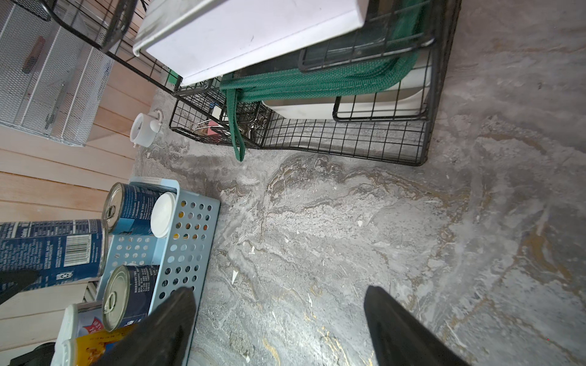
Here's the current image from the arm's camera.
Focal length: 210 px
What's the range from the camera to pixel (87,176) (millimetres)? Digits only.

638

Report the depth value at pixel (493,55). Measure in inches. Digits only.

7.2

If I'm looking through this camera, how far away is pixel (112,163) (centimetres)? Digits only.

68.4

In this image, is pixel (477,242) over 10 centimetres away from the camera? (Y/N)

Y

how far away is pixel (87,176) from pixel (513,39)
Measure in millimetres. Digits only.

933

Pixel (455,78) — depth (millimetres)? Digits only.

197

